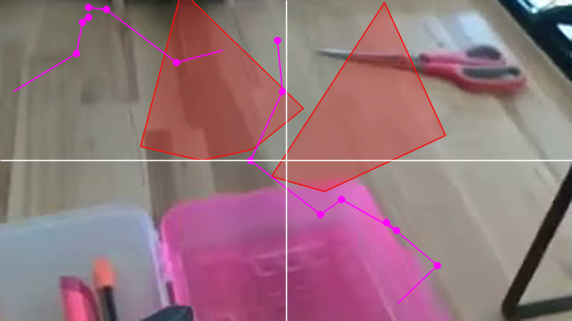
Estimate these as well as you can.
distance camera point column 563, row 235 Looking through the camera, point column 563, row 235 is about 424 mm away.
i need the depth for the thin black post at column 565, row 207 The thin black post at column 565, row 207 is at a depth of 297 mm.
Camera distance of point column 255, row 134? The z-distance from the camera to point column 255, row 134 is 494 mm.
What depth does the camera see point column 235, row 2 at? Point column 235, row 2 sits 657 mm from the camera.
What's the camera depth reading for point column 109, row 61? In camera coordinates, point column 109, row 61 has a depth of 557 mm.
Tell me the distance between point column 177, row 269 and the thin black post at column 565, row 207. Point column 177, row 269 and the thin black post at column 565, row 207 sit about 227 mm from each other.
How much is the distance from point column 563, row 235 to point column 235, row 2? The vector from point column 563, row 235 to point column 235, row 2 has a length of 406 mm.
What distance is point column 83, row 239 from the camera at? Measured from the camera, point column 83, row 239 is 369 mm away.
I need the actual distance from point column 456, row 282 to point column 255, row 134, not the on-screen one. The segment joining point column 456, row 282 and point column 255, row 134 has a length of 200 mm.
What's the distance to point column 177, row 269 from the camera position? Point column 177, row 269 is at a depth of 373 mm.
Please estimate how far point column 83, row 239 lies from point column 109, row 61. Straight-line distance, point column 83, row 239 to point column 109, row 61: 231 mm.
